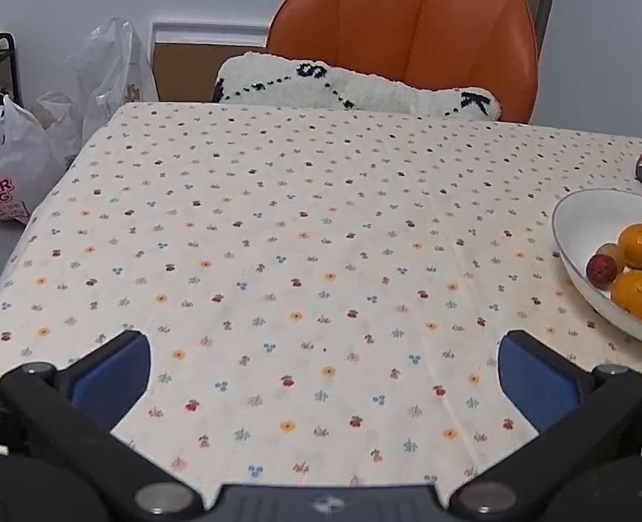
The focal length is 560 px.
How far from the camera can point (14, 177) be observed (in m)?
1.374

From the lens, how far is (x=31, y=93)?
1.723 metres

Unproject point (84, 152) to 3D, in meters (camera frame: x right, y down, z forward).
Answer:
(-0.228, -0.100, 0.492)

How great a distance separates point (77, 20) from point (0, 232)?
74.2 centimetres

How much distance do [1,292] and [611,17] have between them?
5.479 ft

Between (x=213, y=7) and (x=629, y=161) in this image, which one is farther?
(x=213, y=7)

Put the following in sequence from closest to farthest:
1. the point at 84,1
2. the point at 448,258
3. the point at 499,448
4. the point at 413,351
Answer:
the point at 499,448 < the point at 413,351 < the point at 448,258 < the point at 84,1

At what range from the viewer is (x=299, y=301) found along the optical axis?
365 millimetres

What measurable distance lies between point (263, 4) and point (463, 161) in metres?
1.345

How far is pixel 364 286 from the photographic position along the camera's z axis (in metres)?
0.385

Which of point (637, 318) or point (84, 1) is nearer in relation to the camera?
point (637, 318)

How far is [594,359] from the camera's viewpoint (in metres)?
0.341

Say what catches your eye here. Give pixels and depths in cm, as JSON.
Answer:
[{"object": "tablecloth", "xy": [303, 244], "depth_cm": 41.6}]

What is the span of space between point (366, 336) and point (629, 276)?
194 mm

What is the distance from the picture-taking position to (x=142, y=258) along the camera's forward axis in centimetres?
38.1

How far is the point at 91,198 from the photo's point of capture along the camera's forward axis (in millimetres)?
433

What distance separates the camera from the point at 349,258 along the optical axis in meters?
0.408

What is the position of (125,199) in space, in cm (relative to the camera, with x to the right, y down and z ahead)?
(-16.2, -4.9, 43.7)
